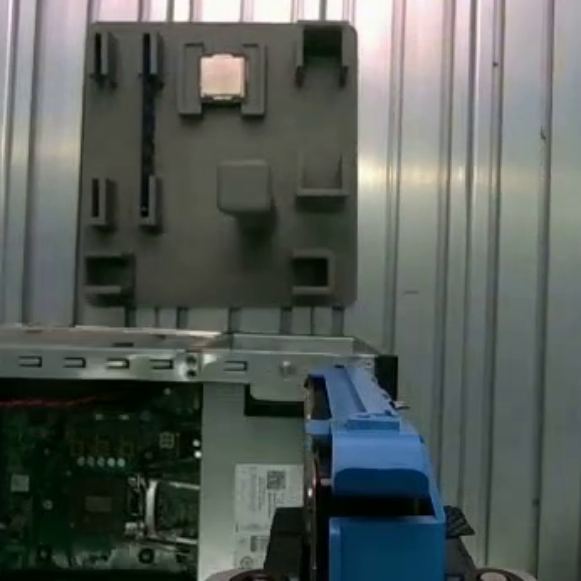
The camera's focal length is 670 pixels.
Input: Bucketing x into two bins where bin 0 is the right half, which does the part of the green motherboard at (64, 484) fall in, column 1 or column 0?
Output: column 1
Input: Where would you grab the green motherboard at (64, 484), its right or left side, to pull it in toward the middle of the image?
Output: right
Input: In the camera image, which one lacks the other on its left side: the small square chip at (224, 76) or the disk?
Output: the small square chip
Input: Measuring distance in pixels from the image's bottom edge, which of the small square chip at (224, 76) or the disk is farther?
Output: the small square chip
